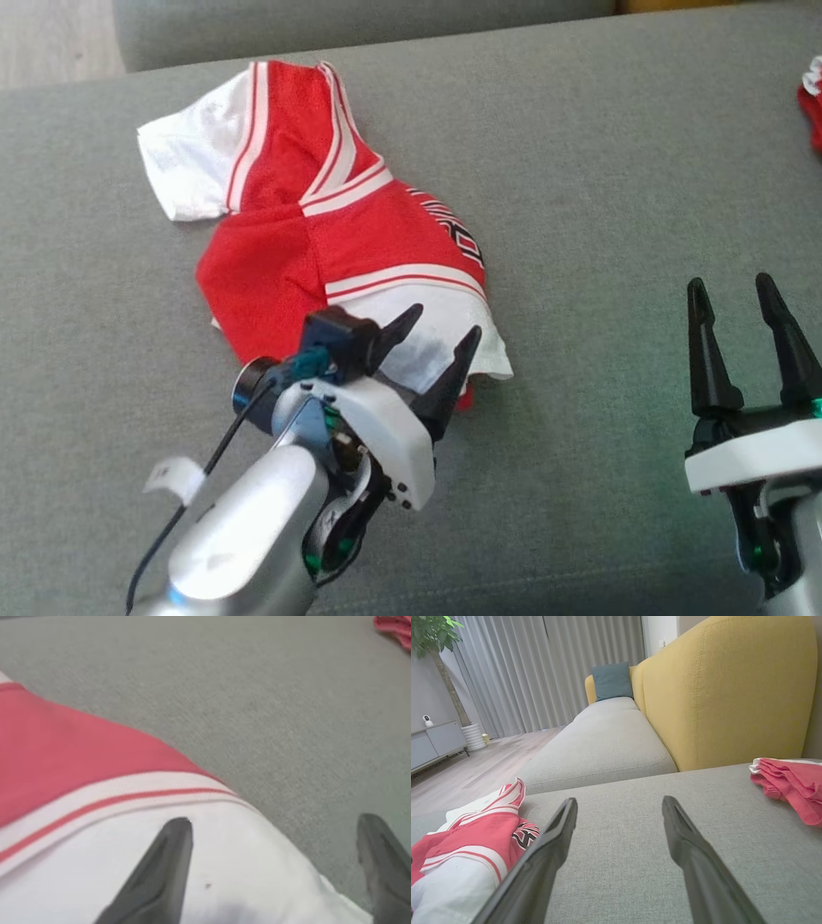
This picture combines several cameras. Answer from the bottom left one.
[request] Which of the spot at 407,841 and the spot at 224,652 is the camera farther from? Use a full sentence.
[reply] Between the spot at 224,652 and the spot at 407,841, the one that lies farther from the camera is the spot at 224,652.
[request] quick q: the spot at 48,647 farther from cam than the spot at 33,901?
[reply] yes
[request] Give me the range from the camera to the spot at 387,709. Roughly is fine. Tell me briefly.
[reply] The depth of the spot at 387,709 is 336 mm.
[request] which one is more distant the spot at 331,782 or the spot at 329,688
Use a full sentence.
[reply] Of the spot at 331,782 and the spot at 329,688, the one sitting further away is the spot at 329,688.
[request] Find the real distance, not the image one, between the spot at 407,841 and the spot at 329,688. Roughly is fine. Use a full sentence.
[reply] Going straight from the spot at 407,841 to the spot at 329,688 covers 154 mm.
